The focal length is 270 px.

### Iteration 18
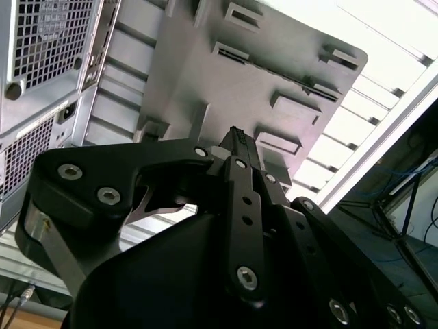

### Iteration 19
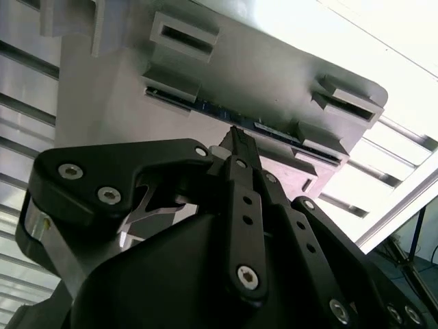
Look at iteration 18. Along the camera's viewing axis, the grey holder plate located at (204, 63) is 29.5 cm out.
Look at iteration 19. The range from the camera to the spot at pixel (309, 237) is 9.2 cm.

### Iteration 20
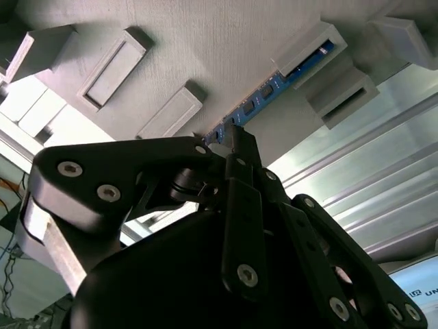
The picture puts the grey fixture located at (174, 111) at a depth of 18.3 cm.
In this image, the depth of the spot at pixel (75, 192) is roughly 7.3 cm.
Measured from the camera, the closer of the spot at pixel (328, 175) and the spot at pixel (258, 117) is the spot at pixel (258, 117).

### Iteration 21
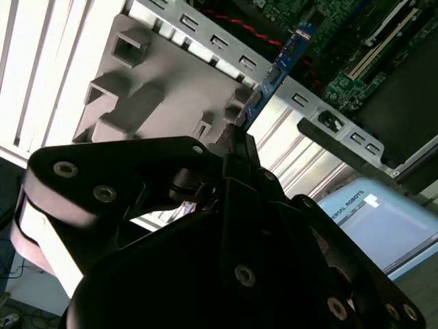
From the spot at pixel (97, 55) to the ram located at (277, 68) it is 28.1 cm.
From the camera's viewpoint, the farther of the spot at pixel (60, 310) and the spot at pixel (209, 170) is the spot at pixel (60, 310).

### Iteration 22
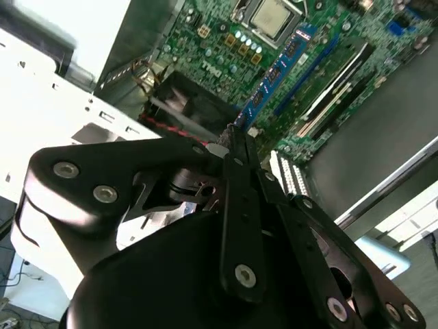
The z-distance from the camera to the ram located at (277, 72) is 16.2 cm.

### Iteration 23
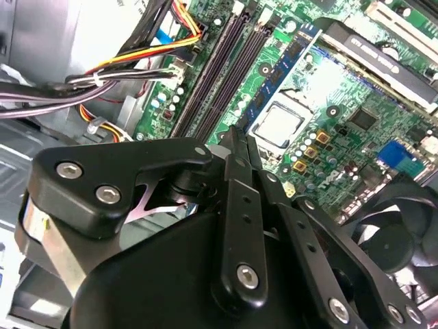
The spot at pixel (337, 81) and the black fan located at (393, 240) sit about 13.7 cm from each other.
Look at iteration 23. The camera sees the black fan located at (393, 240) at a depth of 19.9 cm.
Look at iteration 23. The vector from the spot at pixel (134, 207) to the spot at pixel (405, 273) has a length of 19.6 cm.
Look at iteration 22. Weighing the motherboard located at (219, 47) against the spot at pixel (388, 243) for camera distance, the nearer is the motherboard located at (219, 47).
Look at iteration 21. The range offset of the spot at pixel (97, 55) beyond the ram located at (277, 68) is 18.8 cm.
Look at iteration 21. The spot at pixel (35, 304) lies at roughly 197.8 cm from the camera.
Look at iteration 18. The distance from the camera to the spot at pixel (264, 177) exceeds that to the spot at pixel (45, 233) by 5.4 cm.
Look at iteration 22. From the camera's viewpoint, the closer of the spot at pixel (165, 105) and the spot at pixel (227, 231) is the spot at pixel (227, 231).
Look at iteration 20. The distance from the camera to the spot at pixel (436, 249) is 25.6 cm.
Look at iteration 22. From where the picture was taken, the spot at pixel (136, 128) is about 20.8 cm away.
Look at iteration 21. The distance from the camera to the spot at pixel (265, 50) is 18.4 cm.
